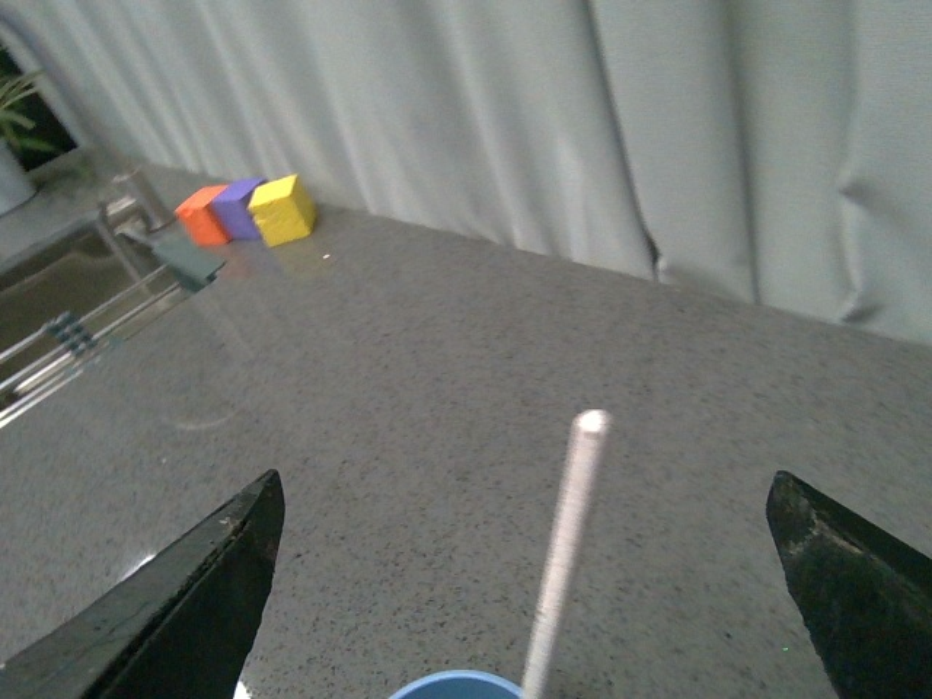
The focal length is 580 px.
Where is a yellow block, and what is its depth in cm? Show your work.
Pixel: (283, 210)
Edges: (273, 181), (292, 239)
Apparent size = √((292 - 273)² + (239 - 181)²) = 61 px
True size ≈ 7.8 cm
Distance = focal length × true size / apparent size = 580 × 7.8 / 61 = 74.2 cm
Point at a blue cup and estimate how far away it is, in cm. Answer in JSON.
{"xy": [457, 677], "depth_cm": 19.1}
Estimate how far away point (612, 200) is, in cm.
47.2
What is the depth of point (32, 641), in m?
0.40
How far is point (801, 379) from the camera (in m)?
0.38
